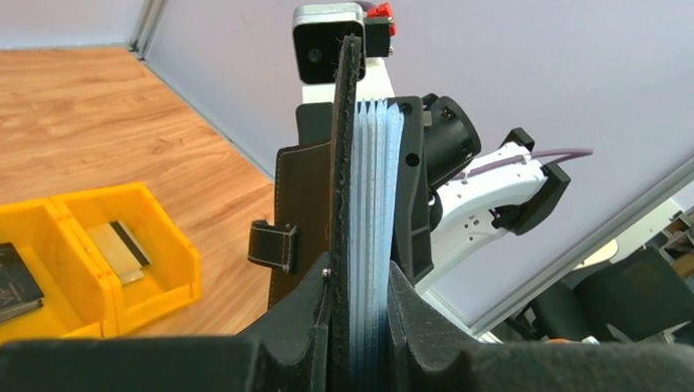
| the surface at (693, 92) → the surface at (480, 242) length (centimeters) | 46 |
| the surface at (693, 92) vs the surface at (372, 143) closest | surface at (372, 143) |
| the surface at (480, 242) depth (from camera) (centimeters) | 58 |
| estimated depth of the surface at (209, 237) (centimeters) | 73 |
